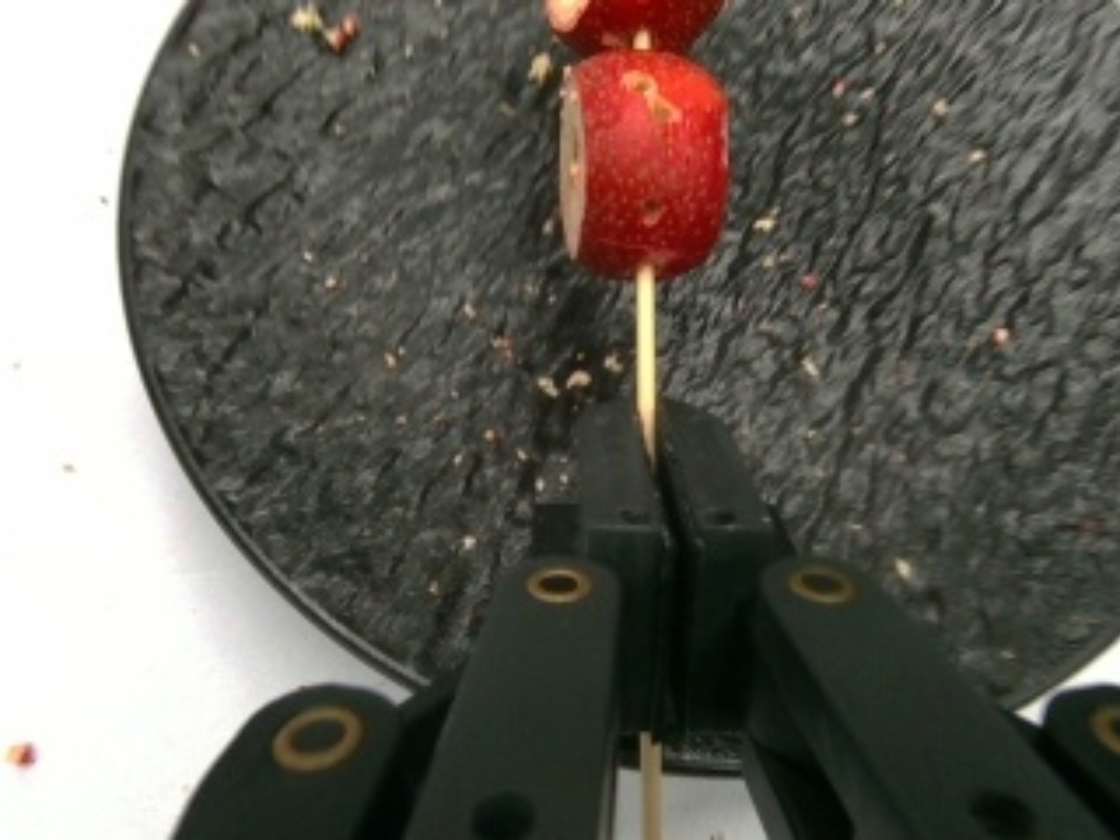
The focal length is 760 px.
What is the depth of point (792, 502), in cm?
13.3
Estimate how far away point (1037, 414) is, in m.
0.140
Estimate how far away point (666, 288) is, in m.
0.148
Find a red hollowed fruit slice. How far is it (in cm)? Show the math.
Pixel: (645, 180)
Edges: (644, 54), (644, 264)
Size in the image = 264 - 54 = 210 px
True size ≈ 2.6 cm
Depth = focal length * true size / size in the image = 760 * 2.6 / 210 = 9.4 cm
